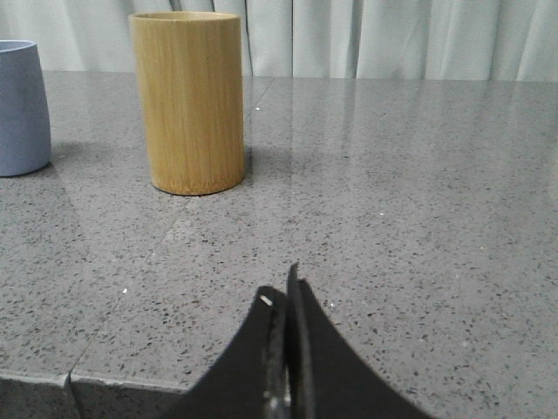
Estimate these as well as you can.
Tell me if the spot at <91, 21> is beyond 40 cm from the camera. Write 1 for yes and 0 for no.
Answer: 1
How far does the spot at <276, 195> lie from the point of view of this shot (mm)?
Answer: Close to 347 mm.
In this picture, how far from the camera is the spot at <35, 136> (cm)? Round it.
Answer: Looks like 38 cm.
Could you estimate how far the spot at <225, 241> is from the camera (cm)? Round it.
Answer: The depth is 29 cm.
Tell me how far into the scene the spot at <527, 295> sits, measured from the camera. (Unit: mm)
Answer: Estimated at 237 mm.
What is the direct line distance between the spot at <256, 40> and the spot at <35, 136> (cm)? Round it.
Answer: Just about 45 cm.
